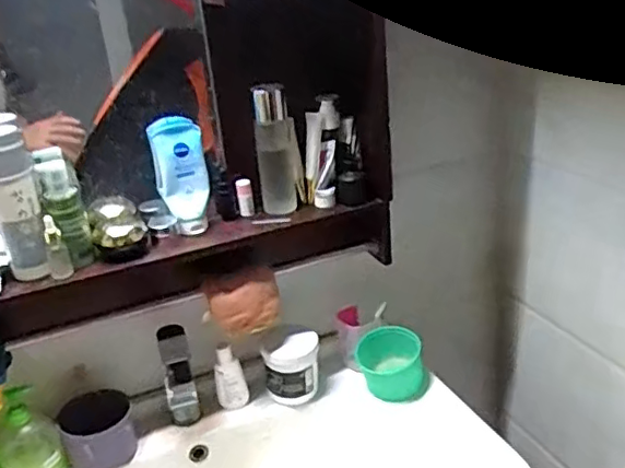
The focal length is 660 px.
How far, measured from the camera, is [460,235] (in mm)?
1250

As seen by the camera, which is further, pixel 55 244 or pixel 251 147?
pixel 251 147

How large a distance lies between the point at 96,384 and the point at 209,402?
0.183 m

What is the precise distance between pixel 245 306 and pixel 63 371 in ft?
0.943

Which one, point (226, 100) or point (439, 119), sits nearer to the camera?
point (226, 100)

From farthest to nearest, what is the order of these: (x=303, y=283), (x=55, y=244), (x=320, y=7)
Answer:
(x=303, y=283) > (x=320, y=7) > (x=55, y=244)

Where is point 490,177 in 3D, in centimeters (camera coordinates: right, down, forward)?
(34.0, -10.8, 126.0)

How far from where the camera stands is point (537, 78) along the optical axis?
47.31 inches

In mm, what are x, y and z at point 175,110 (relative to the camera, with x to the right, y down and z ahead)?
(-208, -186, 998)

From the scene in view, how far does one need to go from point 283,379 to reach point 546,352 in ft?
1.603

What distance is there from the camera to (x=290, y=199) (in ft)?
3.491

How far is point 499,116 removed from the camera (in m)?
1.239

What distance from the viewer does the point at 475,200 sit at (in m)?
1.254

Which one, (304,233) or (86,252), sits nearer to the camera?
(86,252)

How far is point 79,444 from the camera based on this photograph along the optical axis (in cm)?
93.8

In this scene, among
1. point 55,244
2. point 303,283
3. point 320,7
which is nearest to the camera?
point 55,244

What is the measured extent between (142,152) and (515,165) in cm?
70.1

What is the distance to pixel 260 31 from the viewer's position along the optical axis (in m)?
0.999

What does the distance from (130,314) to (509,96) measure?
0.787 m

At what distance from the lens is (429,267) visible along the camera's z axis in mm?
1236

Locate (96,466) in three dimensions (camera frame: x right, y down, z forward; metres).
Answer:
(-0.319, 0.343, 0.973)

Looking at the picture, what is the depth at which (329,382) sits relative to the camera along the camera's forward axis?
3.824ft

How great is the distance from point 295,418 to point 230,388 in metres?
0.119
